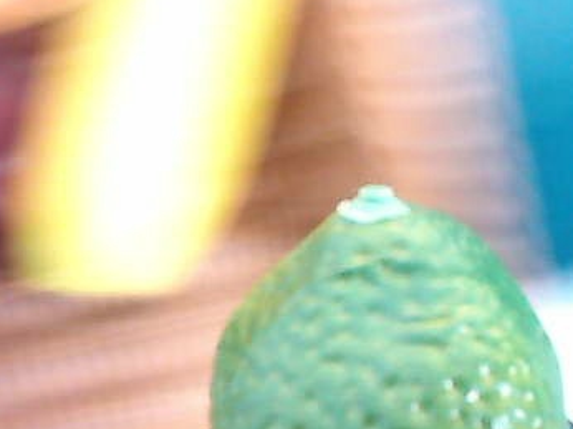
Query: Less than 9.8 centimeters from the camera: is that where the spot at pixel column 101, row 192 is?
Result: no
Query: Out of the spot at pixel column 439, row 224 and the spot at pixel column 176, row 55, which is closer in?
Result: the spot at pixel column 439, row 224
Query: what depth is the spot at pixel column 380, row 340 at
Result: around 8.4 centimeters
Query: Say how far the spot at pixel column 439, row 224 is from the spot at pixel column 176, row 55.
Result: around 13.3 centimeters
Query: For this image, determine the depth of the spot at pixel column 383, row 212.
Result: around 9.9 centimeters
